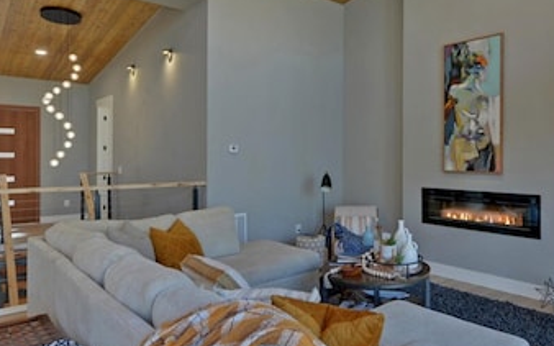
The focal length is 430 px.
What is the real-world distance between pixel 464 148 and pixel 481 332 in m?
2.67

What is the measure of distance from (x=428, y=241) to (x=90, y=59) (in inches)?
268

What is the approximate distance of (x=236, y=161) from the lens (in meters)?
5.31

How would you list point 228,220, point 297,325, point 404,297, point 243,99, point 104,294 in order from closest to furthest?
point 297,325
point 104,294
point 404,297
point 228,220
point 243,99

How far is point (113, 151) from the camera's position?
8.36 metres

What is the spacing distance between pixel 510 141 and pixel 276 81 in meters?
2.94

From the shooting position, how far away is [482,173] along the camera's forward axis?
4107 mm

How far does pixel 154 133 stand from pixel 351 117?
279 centimetres

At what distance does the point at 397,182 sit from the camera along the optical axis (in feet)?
17.5

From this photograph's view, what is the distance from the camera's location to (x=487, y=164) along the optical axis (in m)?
4.04

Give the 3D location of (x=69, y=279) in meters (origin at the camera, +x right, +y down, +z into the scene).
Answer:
(-0.98, 0.52, 2.39)

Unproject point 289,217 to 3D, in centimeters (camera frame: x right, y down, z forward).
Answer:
(21, 58, 571)

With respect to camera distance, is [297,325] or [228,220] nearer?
[297,325]

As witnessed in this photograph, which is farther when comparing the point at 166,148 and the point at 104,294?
the point at 166,148

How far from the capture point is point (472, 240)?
4232 mm

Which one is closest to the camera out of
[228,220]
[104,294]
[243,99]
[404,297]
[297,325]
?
[297,325]

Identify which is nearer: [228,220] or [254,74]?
[228,220]

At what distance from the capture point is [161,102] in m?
6.41

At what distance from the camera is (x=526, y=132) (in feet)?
12.2

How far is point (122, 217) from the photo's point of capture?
297 inches

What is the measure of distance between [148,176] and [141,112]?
1.05 meters

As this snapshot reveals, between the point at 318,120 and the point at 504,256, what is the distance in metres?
3.02

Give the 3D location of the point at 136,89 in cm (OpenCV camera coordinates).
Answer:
(-209, -131, 739)
